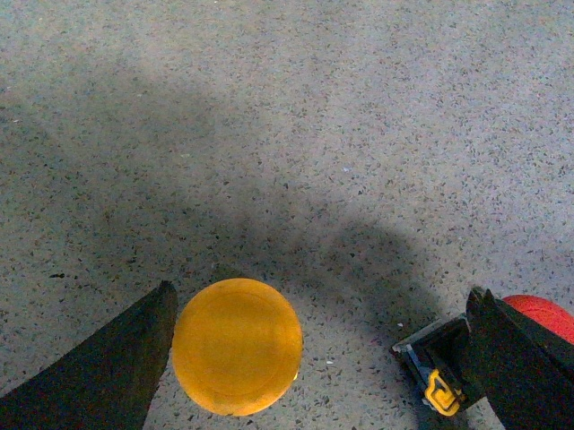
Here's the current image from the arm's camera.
Query: Which side of the yellow button seen at [238, 346], left or right in the camera view, faces away from the red dome seen at [543, 313]?
A) right B) left
Result: B
Query: If you nudge a selection box from the red dome seen at [543, 313] to the yellow button seen at [238, 346] on this image using arrow keys, do you press left or right?
A) right B) left
Result: B
